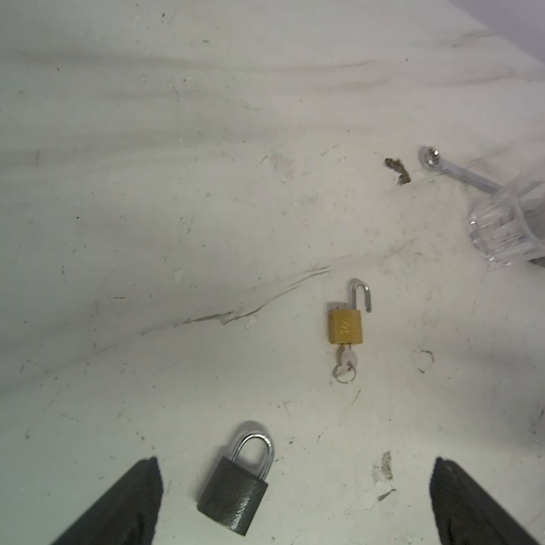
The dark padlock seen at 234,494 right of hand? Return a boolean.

False

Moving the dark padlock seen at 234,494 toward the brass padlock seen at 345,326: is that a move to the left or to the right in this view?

Right.

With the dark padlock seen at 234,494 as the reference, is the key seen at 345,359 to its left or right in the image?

Right.

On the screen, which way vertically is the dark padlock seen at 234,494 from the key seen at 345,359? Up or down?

Down.

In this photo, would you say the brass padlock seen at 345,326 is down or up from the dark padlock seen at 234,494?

Up.

